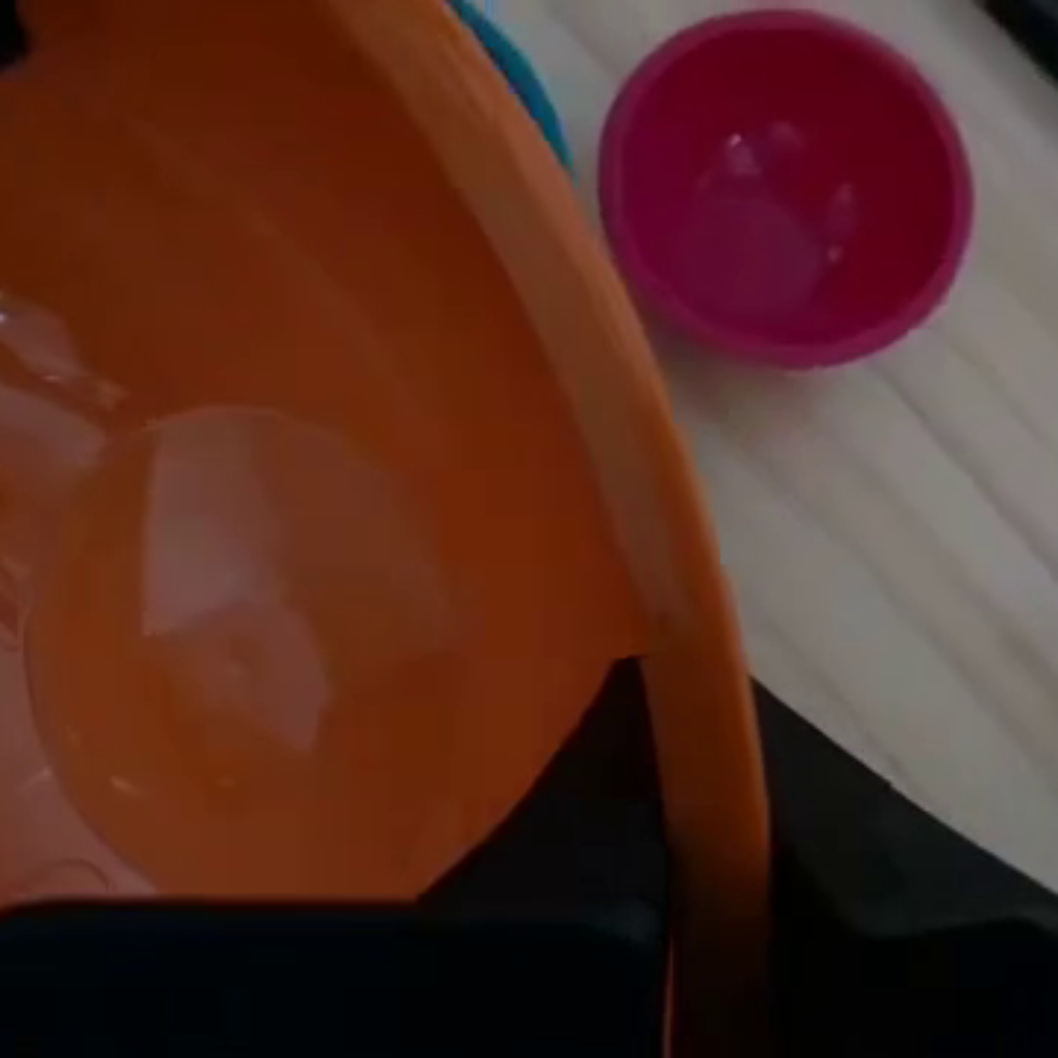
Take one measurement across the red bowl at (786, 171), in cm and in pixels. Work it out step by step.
Real size ≈ 11.5 cm
Opposite edges: (601, 189), (971, 189)
Apparent size = 971 − 601 = 370 px
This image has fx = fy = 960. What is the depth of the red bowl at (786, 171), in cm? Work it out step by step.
Depth = focal length × real size / apparent size = 960 × 11.5 / 370 = 29.8 cm
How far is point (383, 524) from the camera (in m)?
0.144
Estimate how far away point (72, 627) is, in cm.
15.1
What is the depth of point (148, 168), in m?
0.132
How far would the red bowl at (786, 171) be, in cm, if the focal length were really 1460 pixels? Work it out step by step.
Depth = focal length × real size / apparent size = 1460 × 11.5 / 370 = 45.4 cm
